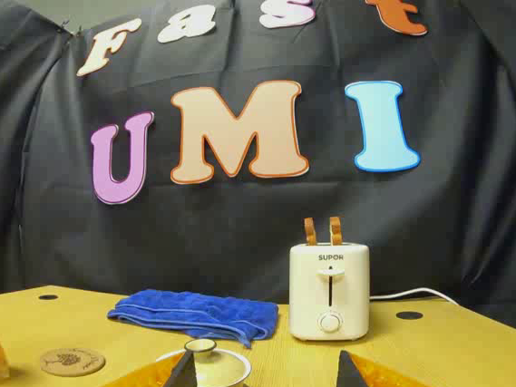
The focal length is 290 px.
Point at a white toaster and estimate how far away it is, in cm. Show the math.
Location: (326, 266)
Edge pixels: (289, 291), (368, 291)
Span in the image = 368 - 289 = 79 px
Real span ≈ 12.9 cm
Distance = focal length · real span / span in the image = 290 · 12.9 / 79 = 47.4 cm
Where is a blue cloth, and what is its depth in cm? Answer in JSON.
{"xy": [225, 318], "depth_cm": 52.7}
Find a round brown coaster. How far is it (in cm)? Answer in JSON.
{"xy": [68, 362], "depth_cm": 29.3}
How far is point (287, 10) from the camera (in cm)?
78.1
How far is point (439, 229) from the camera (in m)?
0.681
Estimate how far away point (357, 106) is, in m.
0.746
